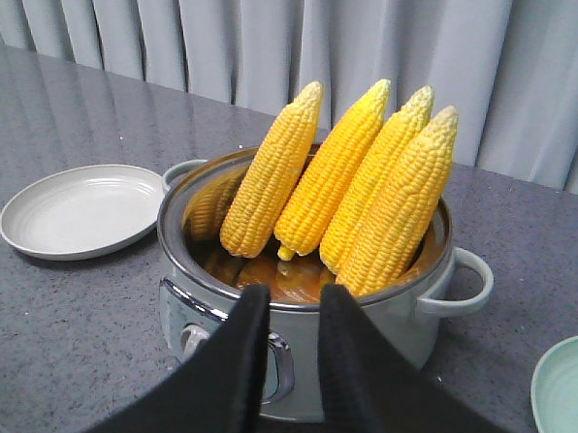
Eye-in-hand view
Is the cob down or up from the green plate near (569, 380), going by the image?
Answer:
Up.
are the fingers sitting to the left of the green plate near (569, 380)?
Answer:
Yes.
From the gripper, is the cob toward the right or left edge of the image?
Answer:
Right.
Is it true that advancing the gripper 13cm would make its fingertips overshoot the green plate near (569, 380)?
Answer:
No.
